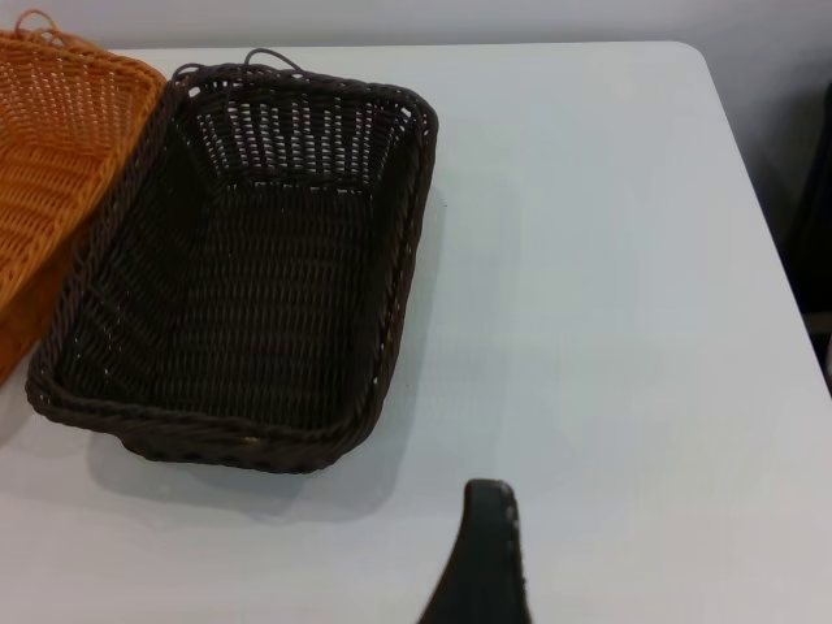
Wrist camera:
- the brown basket located at (229, 321) real width: 211mm
- the brown basket located at (229, 321) depth: 570mm
